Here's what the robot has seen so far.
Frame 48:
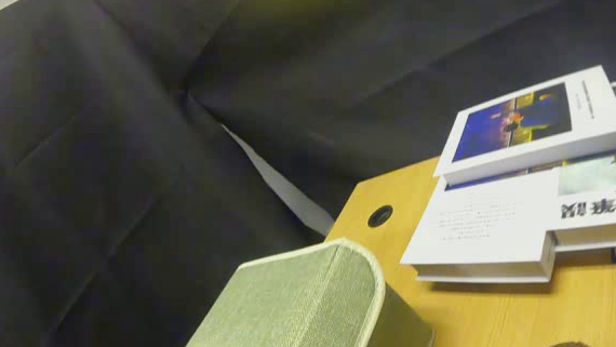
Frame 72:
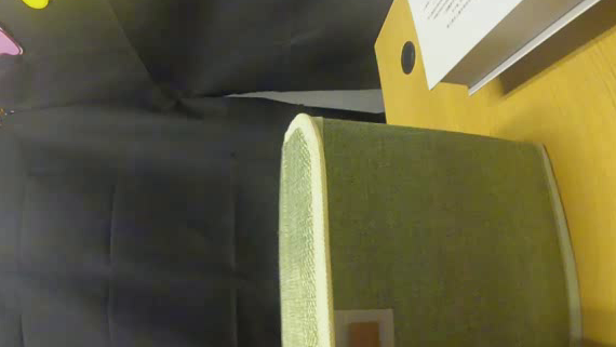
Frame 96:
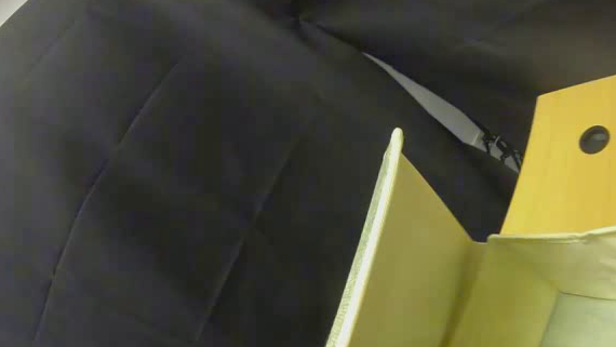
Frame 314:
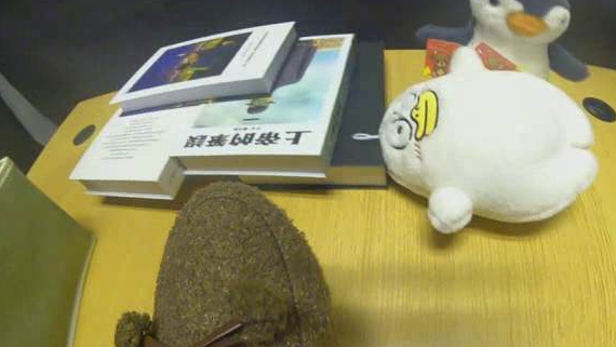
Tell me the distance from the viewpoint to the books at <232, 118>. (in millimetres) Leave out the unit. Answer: 372
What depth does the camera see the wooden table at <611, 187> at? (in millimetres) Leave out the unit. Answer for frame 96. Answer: 355
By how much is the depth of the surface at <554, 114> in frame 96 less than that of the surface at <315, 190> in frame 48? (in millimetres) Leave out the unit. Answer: 516
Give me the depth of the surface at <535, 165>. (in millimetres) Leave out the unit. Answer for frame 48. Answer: 319
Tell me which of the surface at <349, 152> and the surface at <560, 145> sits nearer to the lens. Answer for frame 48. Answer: surface at <560, 145>
